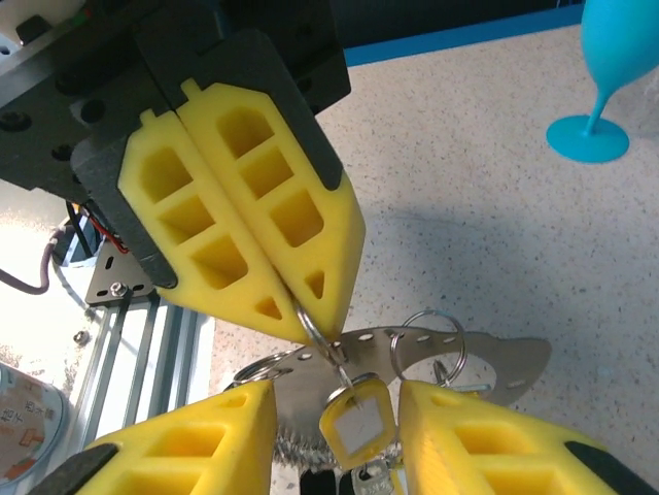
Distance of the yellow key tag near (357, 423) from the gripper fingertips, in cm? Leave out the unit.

1.5

